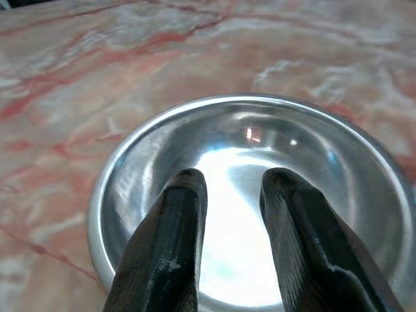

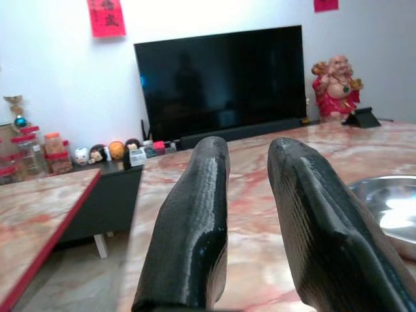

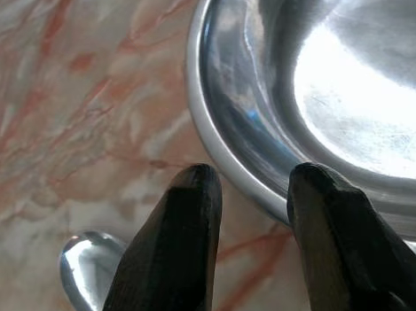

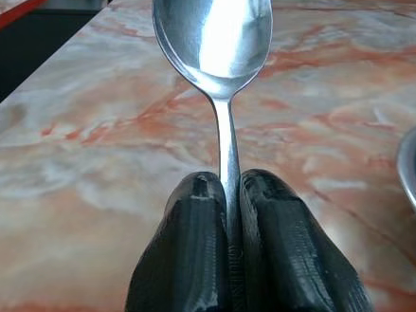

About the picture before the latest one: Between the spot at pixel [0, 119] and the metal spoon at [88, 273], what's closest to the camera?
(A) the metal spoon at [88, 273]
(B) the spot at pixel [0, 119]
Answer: (A)
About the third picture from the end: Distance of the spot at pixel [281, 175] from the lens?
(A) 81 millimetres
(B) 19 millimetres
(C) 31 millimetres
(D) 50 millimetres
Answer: (A)
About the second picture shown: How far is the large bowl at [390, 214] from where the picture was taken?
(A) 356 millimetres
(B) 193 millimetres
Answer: (A)
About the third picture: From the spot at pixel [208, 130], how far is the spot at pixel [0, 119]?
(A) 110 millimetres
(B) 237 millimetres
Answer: (B)
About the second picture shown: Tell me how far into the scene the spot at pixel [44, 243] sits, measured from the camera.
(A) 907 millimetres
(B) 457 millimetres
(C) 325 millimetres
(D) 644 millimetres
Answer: (B)
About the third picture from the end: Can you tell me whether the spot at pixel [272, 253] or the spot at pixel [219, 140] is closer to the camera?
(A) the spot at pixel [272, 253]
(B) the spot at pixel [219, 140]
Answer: (B)
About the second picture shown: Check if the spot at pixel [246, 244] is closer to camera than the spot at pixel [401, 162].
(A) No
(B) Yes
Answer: (B)
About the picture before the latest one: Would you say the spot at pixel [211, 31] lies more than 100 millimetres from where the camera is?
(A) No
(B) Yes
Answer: (B)
